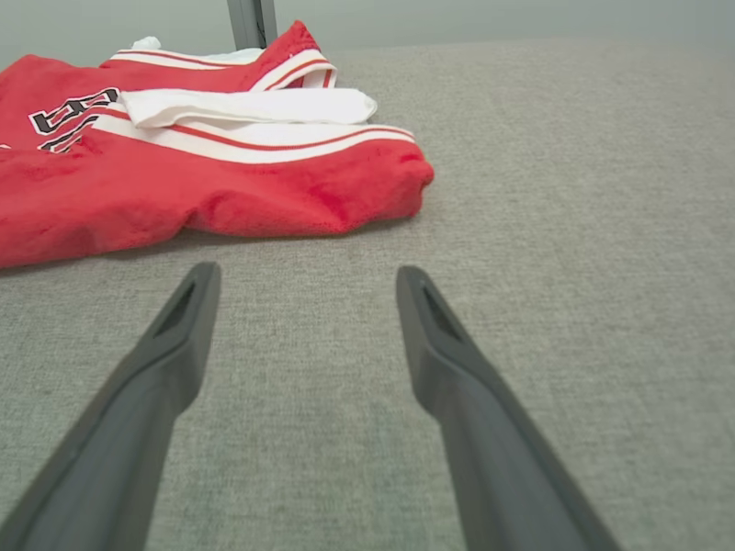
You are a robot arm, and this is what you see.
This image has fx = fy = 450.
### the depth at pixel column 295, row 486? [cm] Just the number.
12.6

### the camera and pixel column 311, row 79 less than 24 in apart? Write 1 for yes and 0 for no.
1

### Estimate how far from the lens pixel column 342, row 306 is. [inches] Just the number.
6.5

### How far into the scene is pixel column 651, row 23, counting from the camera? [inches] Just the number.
25.0

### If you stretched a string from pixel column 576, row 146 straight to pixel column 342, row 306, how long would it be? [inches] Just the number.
6.3

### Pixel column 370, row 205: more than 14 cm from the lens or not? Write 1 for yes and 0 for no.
1

